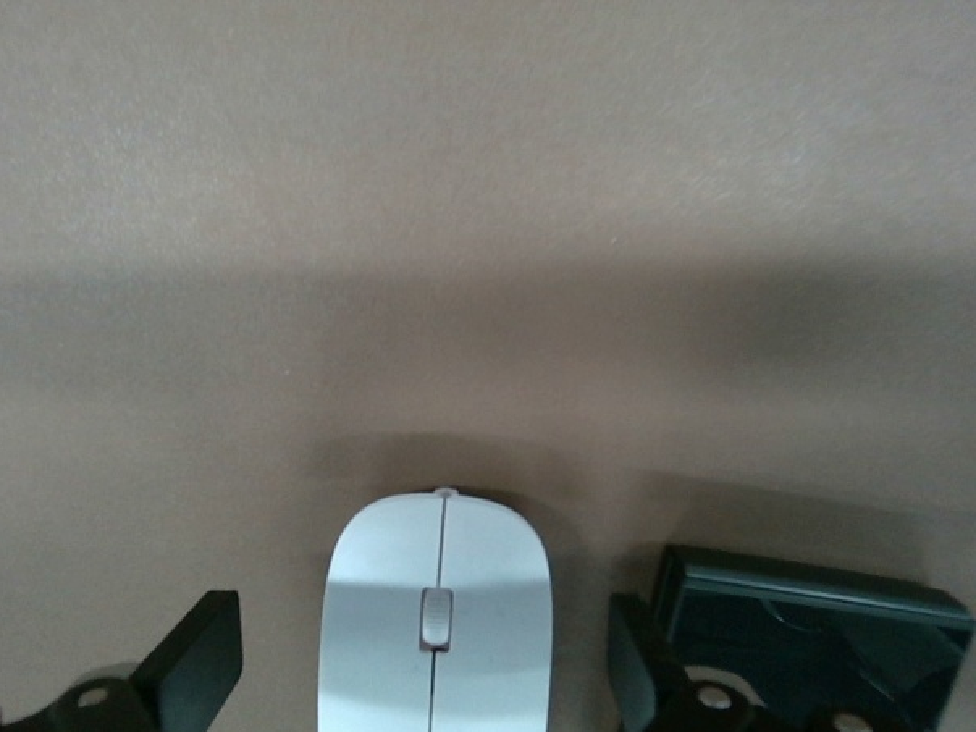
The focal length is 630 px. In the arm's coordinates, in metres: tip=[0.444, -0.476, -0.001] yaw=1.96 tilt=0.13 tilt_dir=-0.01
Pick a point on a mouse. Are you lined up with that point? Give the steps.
Mouse: at (438, 632)
Spot straight below the gripper: (424, 631)
Gap right in the image ≈ 0.005 m
Gap up in the image ≈ 0.010 m
Image right, in the arm's axes = (cos(yaw), sin(yaw)) = (cos(1.96), sin(1.96)) = (-0.379, 0.925)
Image up, in the arm's axes = (-sin(yaw), cos(yaw)) = (-0.925, -0.379)
Move = gap right × image right + gap up × image up = 0.005 × (-0.379, 0.925) + 0.010 × (-0.925, -0.379) = (-0.011, 0.001) m
Goal = tip + move = (0.444, -0.476) + (-0.011, 0.001) = (0.433, -0.475) m
Length of the move = √((-0.011)² + 0.001²) = 0.011 m
Lined up (within 0.02 m)? 0.011 < 0.02, so yes
